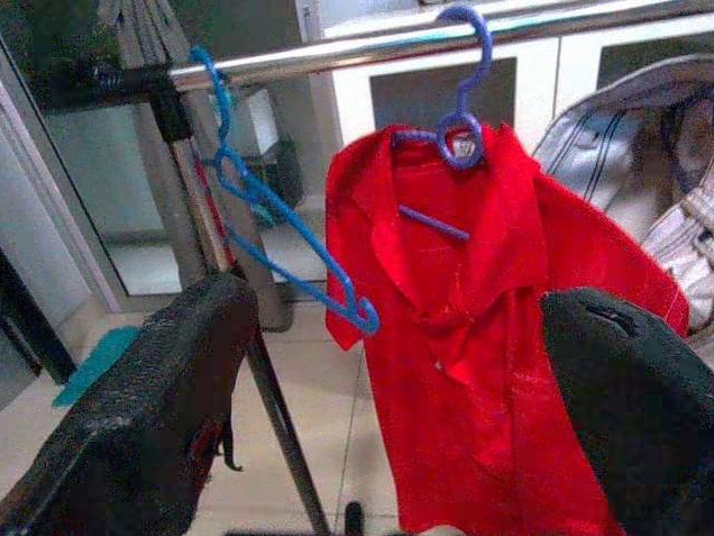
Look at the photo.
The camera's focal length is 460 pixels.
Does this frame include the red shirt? yes
